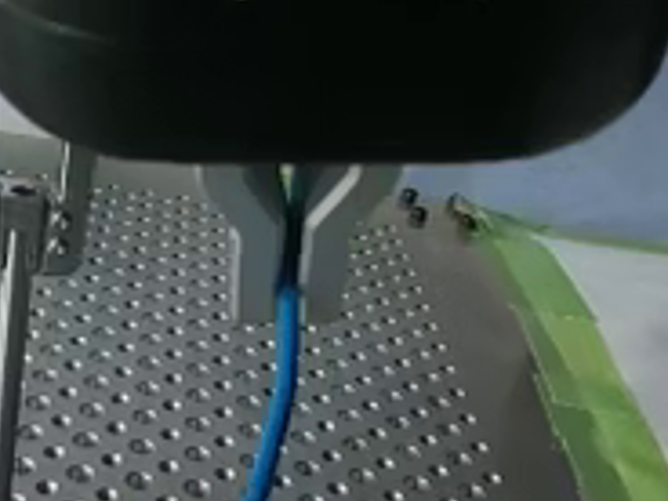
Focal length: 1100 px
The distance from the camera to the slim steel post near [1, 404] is 28 centimeters.
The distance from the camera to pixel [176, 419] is 41 centimeters.
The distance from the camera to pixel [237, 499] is 37 centimeters.
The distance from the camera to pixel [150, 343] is 46 centimeters.
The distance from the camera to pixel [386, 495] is 39 centimeters.
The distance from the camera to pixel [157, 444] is 39 centimeters.
